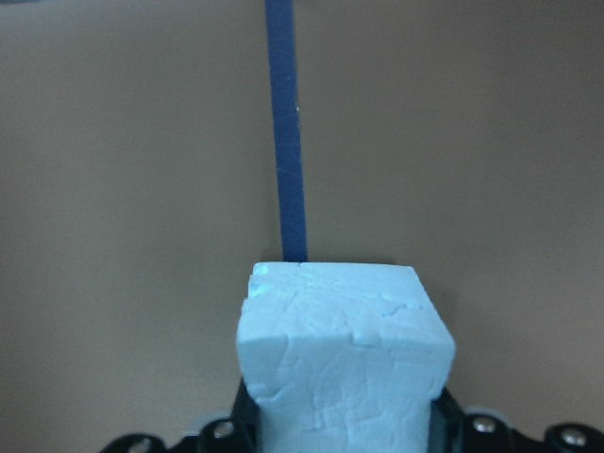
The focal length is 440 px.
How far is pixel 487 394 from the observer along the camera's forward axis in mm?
186

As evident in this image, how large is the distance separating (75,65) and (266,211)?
0.298ft

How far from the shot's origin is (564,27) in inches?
6.24

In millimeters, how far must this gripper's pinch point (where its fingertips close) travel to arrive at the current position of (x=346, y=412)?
32

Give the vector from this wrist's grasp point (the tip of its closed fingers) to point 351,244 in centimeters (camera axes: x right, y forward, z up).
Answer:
(0.7, 1.6, 5.0)

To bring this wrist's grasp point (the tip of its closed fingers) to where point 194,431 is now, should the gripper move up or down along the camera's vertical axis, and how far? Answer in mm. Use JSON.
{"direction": "down", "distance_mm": 32}

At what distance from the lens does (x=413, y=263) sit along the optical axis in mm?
177

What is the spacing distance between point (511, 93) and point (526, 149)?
2.2cm

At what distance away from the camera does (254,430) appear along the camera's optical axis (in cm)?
11.9

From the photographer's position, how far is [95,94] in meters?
0.17

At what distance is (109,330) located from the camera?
18.6 cm

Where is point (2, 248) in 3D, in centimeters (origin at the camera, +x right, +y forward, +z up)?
(-12.5, 18.0, -0.9)

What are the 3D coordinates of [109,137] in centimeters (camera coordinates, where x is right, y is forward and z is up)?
(-7.5, 17.1, 3.5)

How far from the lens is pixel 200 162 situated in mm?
172

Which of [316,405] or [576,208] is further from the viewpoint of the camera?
[576,208]

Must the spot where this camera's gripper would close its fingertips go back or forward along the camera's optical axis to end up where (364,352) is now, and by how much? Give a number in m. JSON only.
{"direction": "back", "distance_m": 0.036}

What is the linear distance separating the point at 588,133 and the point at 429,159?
0.197 ft

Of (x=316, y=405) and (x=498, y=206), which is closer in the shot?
(x=316, y=405)

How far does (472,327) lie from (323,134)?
9.9 cm

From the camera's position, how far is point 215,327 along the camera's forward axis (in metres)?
0.18

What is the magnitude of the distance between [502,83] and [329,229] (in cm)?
8.4

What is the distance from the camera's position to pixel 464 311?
0.589ft

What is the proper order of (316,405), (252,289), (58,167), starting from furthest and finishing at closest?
(58,167)
(252,289)
(316,405)

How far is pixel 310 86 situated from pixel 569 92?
0.10 metres

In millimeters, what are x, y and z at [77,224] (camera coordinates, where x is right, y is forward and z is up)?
(-92, 178, 1)

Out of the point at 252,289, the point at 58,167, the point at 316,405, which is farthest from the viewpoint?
the point at 58,167
